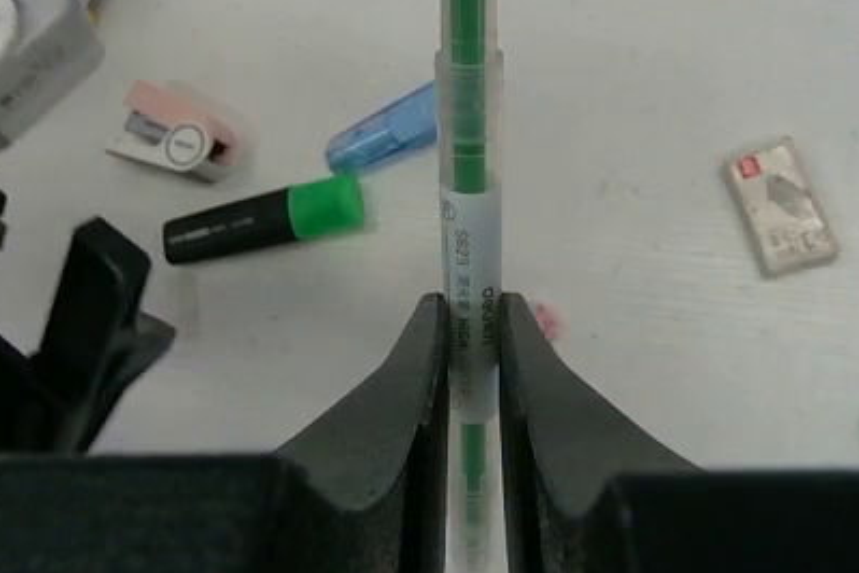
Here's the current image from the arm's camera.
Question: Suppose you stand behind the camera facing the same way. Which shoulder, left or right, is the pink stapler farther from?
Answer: right

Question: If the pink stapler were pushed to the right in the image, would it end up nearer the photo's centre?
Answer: yes

